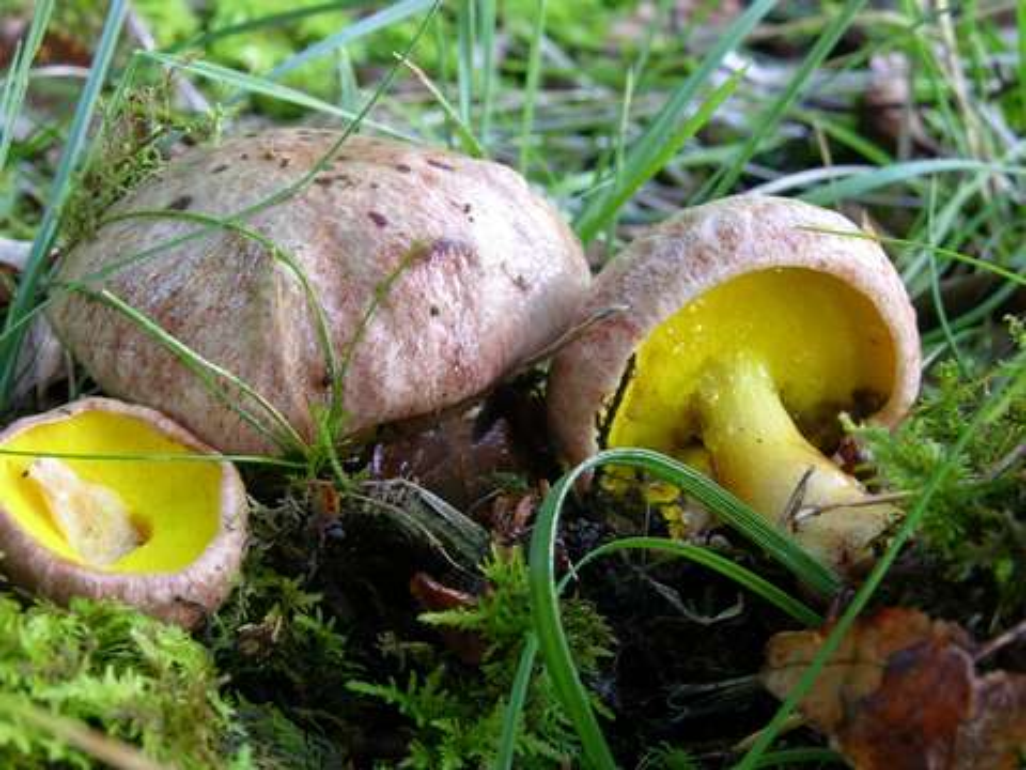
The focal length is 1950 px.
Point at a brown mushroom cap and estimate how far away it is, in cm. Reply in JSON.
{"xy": [347, 257], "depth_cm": 26.5}
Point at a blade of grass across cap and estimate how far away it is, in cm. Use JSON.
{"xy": [210, 375], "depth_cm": 25.9}
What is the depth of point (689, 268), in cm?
25.8
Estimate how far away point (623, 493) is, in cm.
27.4
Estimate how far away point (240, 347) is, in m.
0.260
